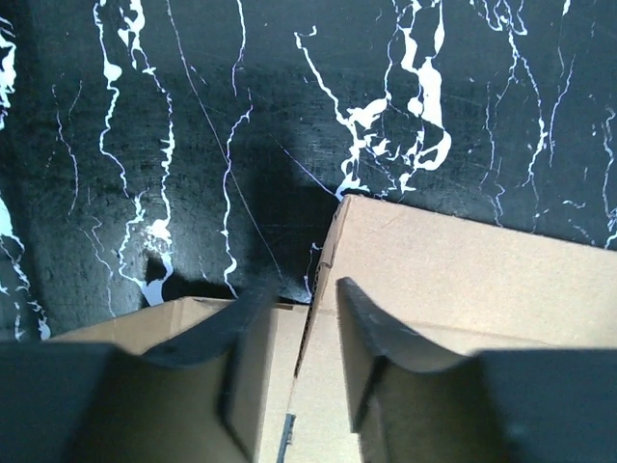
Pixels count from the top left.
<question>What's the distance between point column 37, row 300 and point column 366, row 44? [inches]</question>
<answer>7</answer>
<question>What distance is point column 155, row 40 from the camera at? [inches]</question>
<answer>6</answer>
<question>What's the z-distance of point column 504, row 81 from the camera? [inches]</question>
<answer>7</answer>
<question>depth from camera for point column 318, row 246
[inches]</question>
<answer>7</answer>
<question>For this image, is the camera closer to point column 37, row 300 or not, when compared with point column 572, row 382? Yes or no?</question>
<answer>no</answer>
